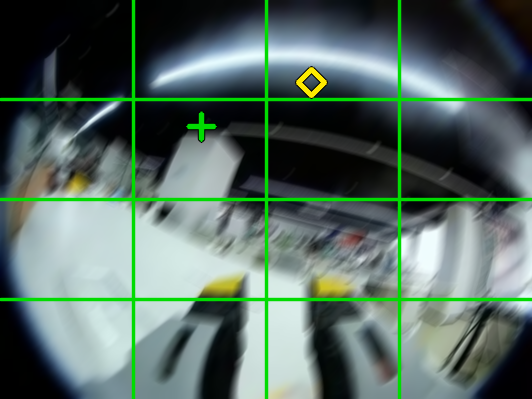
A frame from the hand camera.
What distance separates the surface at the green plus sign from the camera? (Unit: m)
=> 3.23 m
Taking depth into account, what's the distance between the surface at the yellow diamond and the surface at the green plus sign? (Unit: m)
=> 2.48 m
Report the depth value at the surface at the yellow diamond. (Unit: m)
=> 1.77 m
